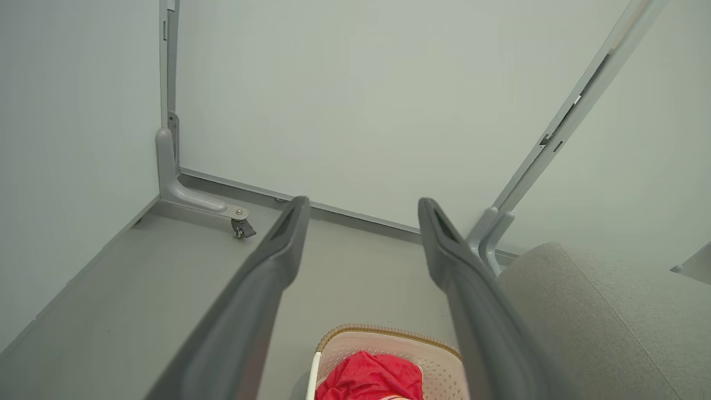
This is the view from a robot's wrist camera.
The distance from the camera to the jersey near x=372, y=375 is 446mm.
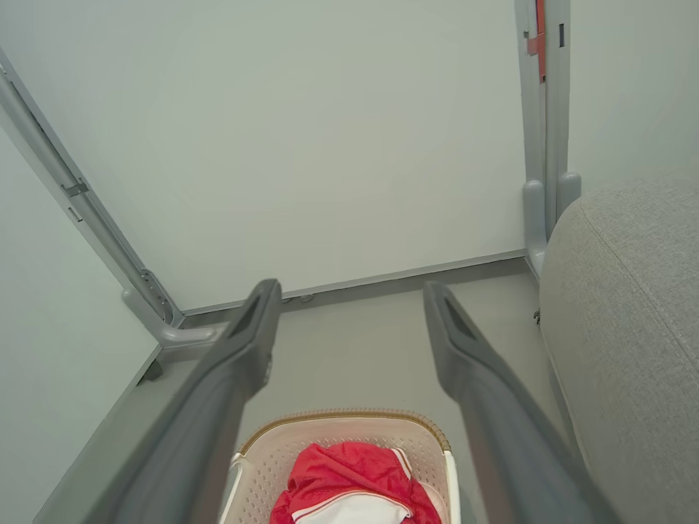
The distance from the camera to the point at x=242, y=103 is 691mm.
